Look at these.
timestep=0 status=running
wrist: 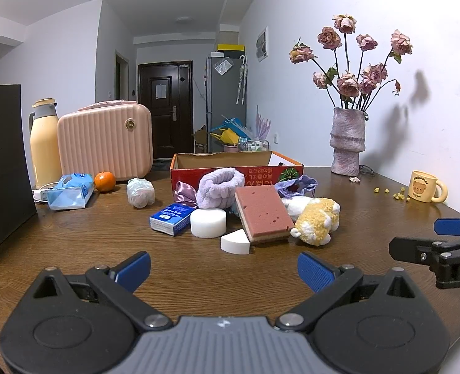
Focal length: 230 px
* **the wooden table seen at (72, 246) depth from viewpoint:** 31.7 centimeters
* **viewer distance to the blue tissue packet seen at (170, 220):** 37.1 centimeters
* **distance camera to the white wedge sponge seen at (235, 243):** 32.2 centimeters
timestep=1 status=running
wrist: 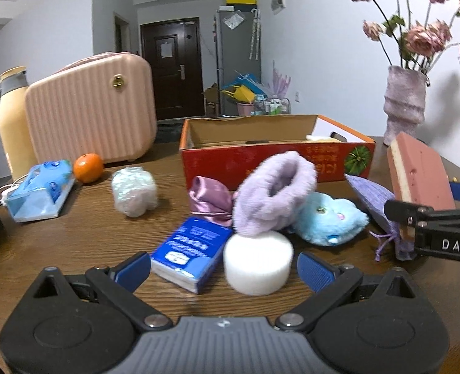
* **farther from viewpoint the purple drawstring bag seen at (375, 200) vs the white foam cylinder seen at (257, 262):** the purple drawstring bag
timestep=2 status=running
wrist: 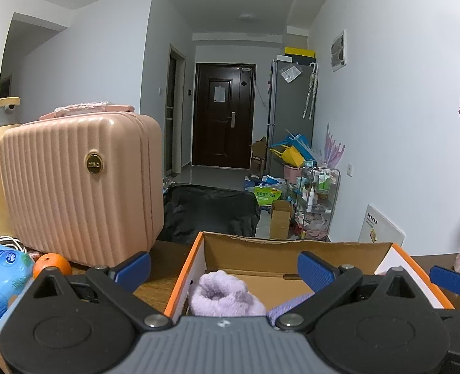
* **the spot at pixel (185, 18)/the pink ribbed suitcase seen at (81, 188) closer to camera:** the pink ribbed suitcase seen at (81, 188)
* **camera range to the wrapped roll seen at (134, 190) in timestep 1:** 27.4 centimeters
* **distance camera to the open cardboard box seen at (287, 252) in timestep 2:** 33.2 centimeters
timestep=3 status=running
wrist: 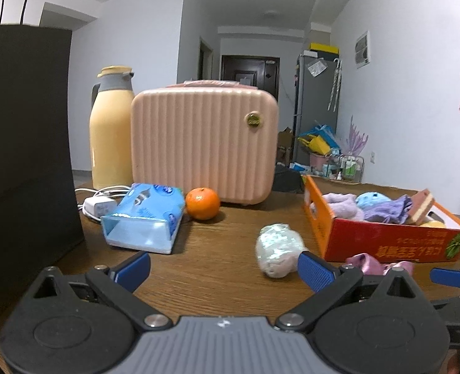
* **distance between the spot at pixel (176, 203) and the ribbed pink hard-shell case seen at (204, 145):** 13.7 centimeters
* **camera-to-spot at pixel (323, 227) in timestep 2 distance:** 188.9 centimeters
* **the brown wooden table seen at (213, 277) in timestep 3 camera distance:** 27.1 centimeters
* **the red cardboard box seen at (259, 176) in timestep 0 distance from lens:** 55.4 centimeters
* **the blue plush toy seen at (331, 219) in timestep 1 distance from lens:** 22.0 centimeters
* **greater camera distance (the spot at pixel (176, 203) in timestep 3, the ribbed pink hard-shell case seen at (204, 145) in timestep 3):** the ribbed pink hard-shell case seen at (204, 145) in timestep 3
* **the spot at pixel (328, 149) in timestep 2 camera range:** 205.6 centimeters
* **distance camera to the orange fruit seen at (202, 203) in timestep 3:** 39.7 centimeters
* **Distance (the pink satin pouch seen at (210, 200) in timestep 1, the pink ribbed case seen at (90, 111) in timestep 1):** 34.9 centimeters
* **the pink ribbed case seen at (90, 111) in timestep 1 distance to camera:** 39.4 centimeters
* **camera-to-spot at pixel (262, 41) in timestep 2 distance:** 371.0 centimeters
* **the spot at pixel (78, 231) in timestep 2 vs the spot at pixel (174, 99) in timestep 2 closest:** the spot at pixel (78, 231) in timestep 2
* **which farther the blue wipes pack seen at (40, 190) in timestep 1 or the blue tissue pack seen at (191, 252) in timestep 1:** the blue wipes pack
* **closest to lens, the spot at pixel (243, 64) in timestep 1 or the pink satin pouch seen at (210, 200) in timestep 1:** the pink satin pouch seen at (210, 200) in timestep 1
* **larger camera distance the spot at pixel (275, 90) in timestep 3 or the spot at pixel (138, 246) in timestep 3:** the spot at pixel (275, 90) in timestep 3
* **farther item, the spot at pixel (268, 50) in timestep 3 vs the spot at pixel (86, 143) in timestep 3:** the spot at pixel (268, 50) in timestep 3
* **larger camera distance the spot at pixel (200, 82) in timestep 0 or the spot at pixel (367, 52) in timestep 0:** the spot at pixel (200, 82) in timestep 0
